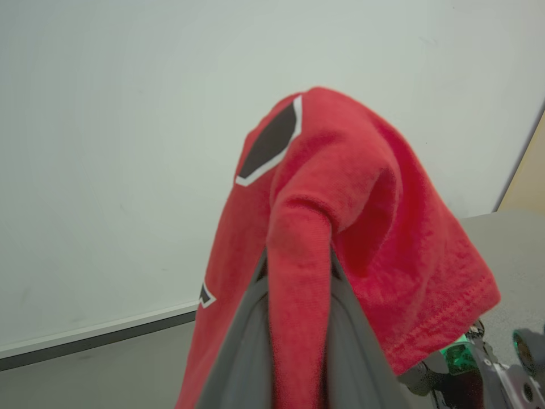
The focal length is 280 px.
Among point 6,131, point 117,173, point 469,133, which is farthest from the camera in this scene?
point 469,133

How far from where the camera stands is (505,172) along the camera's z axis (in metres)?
1.27

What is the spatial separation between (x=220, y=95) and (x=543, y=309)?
72.1 centimetres

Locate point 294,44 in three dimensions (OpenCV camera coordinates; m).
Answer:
(0.047, -0.339, 0.575)

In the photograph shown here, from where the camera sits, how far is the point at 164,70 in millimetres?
492

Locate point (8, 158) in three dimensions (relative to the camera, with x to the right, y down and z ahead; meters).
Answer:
(-0.422, -0.073, 0.449)

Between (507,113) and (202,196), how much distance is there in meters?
1.29

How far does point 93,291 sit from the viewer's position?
617 mm

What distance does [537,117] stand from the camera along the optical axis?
113.3cm

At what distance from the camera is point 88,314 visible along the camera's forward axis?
63.6cm

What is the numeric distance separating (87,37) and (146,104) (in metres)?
0.13

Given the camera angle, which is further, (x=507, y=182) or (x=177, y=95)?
(x=507, y=182)

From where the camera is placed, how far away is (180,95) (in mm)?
523

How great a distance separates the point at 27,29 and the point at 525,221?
125.4cm

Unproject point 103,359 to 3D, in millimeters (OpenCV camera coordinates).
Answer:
(-385, 354, 650)

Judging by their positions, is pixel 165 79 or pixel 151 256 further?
pixel 151 256

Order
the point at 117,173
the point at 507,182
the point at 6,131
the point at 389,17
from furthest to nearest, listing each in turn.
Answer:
the point at 507,182 > the point at 389,17 > the point at 117,173 > the point at 6,131

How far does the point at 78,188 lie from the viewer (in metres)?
0.52

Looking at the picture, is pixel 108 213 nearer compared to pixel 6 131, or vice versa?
pixel 6 131

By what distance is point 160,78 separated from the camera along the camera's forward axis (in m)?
0.50

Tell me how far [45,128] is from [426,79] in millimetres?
928

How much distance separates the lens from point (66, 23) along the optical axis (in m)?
0.41

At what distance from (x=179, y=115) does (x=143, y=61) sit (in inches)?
4.16
